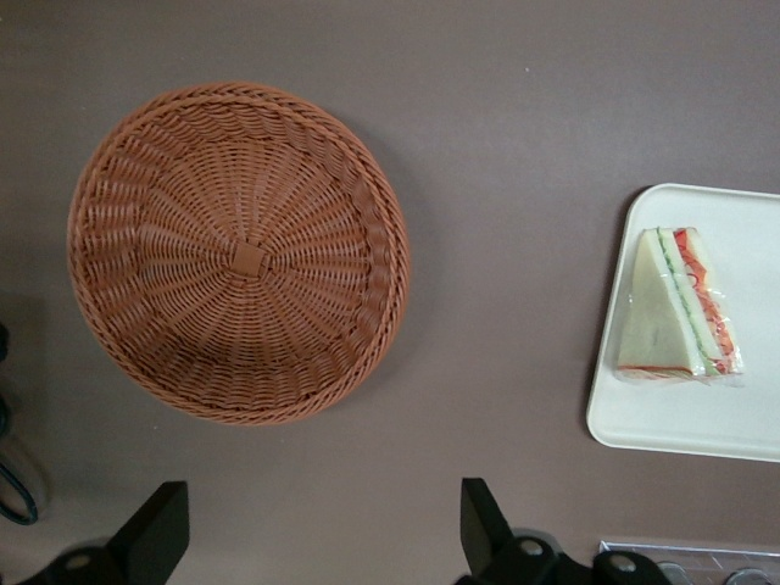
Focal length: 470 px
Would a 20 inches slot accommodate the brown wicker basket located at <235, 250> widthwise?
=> yep
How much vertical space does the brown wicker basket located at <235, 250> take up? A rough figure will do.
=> 2 inches
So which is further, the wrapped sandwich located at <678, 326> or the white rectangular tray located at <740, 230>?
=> the white rectangular tray
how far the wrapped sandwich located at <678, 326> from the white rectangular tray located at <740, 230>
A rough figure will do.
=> 6 inches
